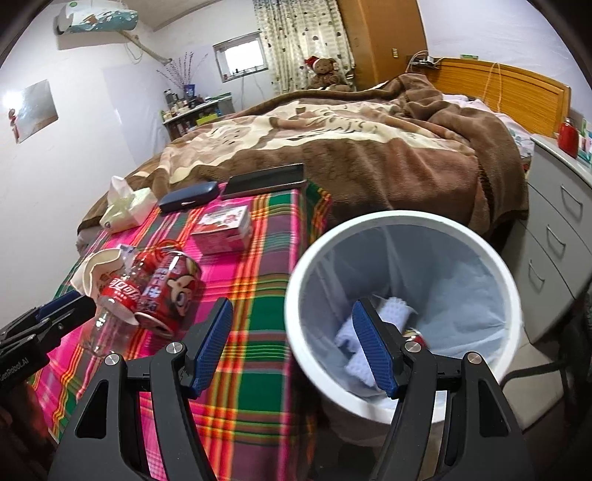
Q: what is distance of point column 436, row 234 to the camera
[centimeters] Digits only.
A: 24.6
Q: what is distance of the can at pixel column 170, row 292 to the camera
[centimeters] Digits only.
A: 20.1
Q: what is distance of the white bin at pixel column 407, row 218 to the camera
[centimeters] Digits only.
A: 26.1
